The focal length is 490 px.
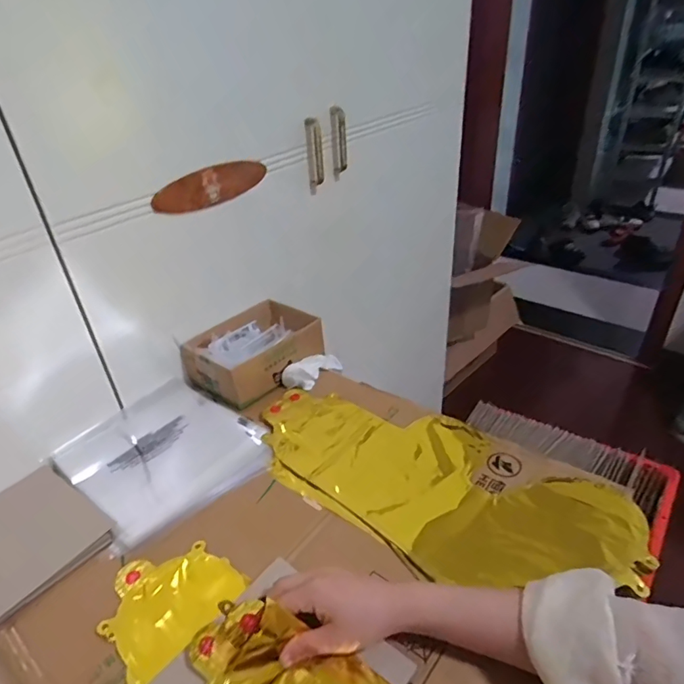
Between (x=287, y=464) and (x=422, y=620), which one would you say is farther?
(x=287, y=464)

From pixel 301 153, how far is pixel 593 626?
722mm

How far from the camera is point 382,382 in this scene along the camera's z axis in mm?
1528

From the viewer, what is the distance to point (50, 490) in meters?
0.59

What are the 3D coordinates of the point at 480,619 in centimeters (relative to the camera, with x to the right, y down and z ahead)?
(11.0, 22.1, 38.8)

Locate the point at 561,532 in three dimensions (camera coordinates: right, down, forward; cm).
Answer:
(22.4, 19.6, 50.9)

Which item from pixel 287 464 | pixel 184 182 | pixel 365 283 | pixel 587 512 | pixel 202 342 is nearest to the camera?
pixel 587 512

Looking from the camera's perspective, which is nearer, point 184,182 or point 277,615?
point 277,615

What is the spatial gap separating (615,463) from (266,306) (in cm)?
70.7

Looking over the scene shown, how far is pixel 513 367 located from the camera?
2.05m

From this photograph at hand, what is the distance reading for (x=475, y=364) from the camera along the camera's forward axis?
199.3 cm

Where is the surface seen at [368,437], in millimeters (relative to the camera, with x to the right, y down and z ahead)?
(34, 123, 631)

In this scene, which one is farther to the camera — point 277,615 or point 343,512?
point 343,512

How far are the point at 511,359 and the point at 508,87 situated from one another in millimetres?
1448

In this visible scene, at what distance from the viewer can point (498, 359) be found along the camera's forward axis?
204.7 centimetres

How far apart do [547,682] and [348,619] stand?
0.15 m

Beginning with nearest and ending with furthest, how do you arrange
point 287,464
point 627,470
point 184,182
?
point 287,464 < point 184,182 < point 627,470

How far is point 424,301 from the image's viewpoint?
140.8cm

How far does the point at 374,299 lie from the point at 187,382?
76.1 centimetres

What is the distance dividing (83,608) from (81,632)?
25 mm

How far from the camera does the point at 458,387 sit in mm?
2021

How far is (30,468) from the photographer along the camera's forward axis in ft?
2.10

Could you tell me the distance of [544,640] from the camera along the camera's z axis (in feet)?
1.17
